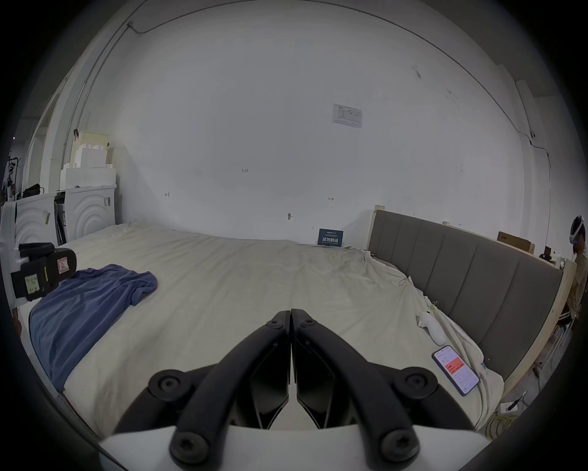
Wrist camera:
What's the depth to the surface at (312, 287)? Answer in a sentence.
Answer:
In this image, the depth of the surface at (312, 287) is roughly 0.606 metres.
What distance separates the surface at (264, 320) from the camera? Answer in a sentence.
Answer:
The picture puts the surface at (264, 320) at a depth of 0.417 metres.
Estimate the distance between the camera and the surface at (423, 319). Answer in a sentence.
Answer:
The z-distance from the camera to the surface at (423, 319) is 0.390 metres.
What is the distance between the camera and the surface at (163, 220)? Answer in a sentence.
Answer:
In this image, the depth of the surface at (163, 220) is roughly 1.146 metres.
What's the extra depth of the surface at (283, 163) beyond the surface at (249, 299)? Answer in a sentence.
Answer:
Along the depth axis, the surface at (283, 163) lies beyond the surface at (249, 299) by 0.601 metres.
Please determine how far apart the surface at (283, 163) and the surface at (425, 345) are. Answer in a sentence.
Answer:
The distance of the surface at (283, 163) from the surface at (425, 345) is about 1.179 metres.
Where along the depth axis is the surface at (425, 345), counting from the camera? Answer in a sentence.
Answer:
The depth of the surface at (425, 345) is 0.322 metres.
